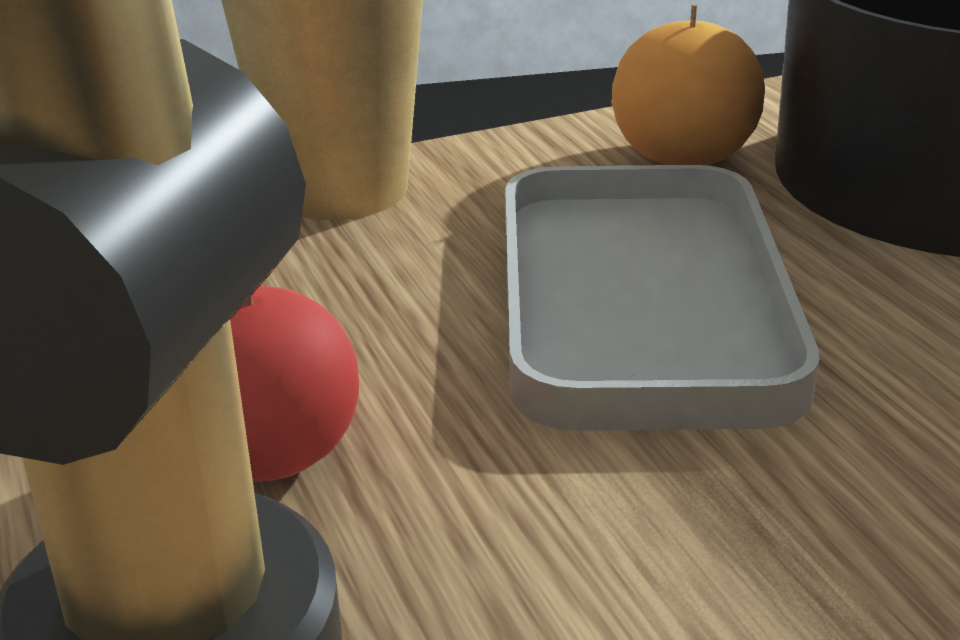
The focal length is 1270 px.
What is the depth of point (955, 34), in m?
0.482
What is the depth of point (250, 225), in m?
0.265
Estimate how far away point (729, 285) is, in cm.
50.5
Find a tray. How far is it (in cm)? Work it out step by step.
Position in the image: (651, 302)
Edge pixels: (508, 299), (796, 295)
Size in the image = √((796 − 508)² + (299 − 295)²) = 288 px
Actual size ≈ 10.6 cm
Distance from the camera = focal length × actual size / size in the image = 1270 × 10.6 / 288 = 46.7 cm
